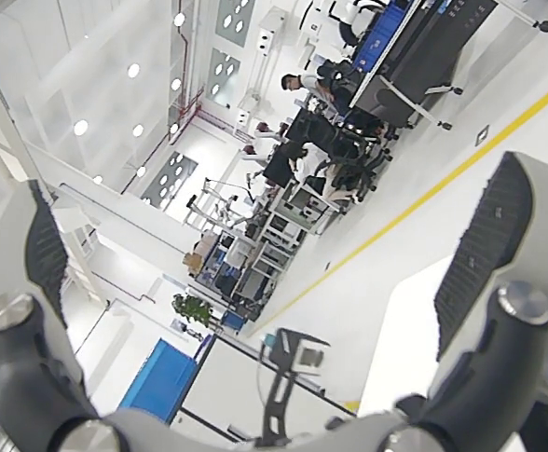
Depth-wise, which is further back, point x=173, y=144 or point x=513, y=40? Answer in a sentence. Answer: Point x=173, y=144 is the farther one.
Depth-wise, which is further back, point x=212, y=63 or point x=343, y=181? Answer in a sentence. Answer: Point x=212, y=63 is the farther one.
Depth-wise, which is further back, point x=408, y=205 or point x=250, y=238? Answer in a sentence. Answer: Point x=250, y=238 is the farther one.
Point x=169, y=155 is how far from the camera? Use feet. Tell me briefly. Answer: About 21.5 feet.
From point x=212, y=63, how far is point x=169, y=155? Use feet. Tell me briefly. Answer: Close to 5.0 feet.
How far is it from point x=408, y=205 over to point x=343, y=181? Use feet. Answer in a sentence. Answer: They're about 5.1 feet apart.
